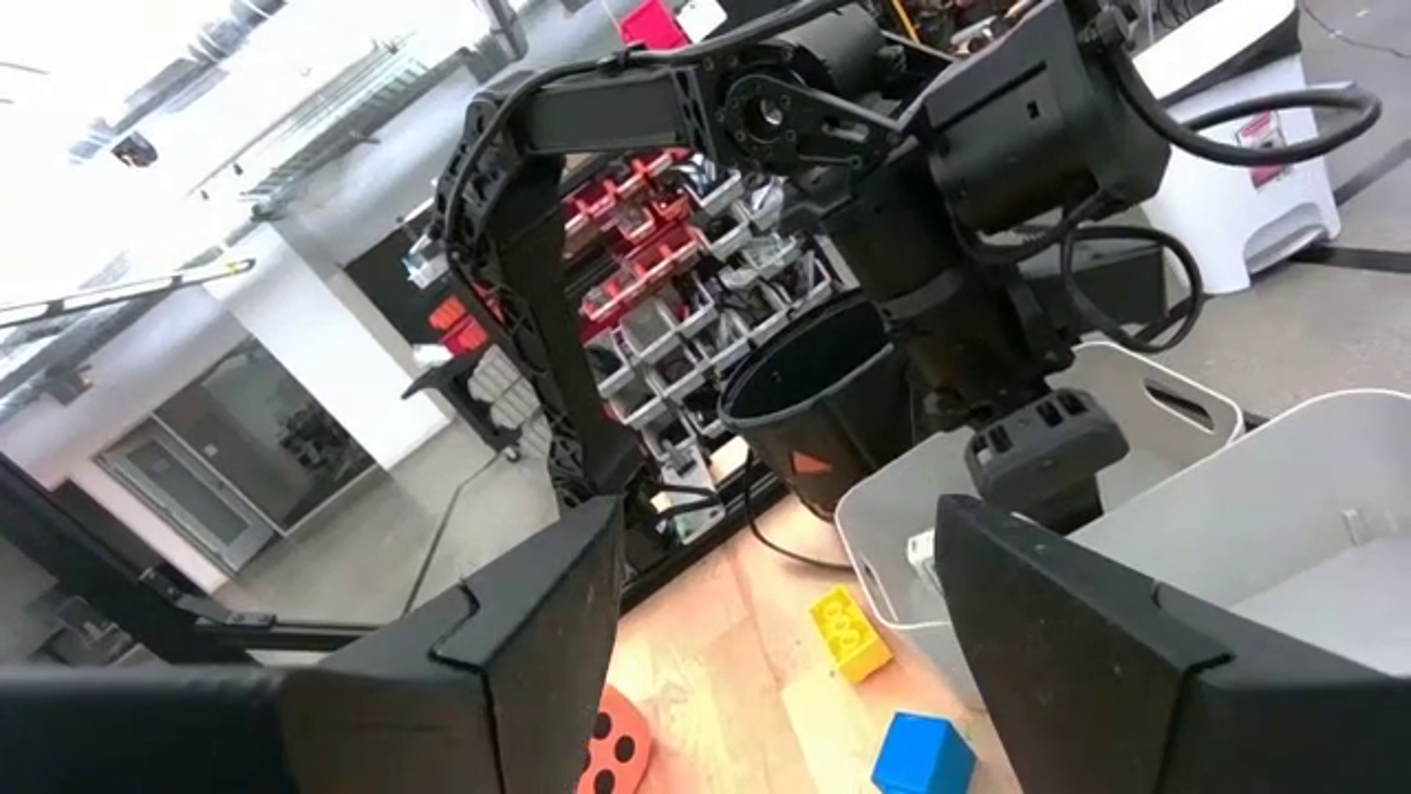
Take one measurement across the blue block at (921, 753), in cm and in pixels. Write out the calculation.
True size ~ 4.4 cm
Opposite edges: (880, 753), (971, 753)
Size in the image = 971 - 880 = 91 px
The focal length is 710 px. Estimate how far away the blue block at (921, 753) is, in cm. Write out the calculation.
Distance = focal length * true size / size in the image = 710 * 4.4 / 91 = 34.3 cm
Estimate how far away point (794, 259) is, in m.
2.252
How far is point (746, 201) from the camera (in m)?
2.180
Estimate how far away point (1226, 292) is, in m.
1.864
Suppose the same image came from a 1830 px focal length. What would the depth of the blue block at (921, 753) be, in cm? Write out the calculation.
Distance = focal length * true size / size in the image = 1830 * 4.4 / 91 = 88.5 cm
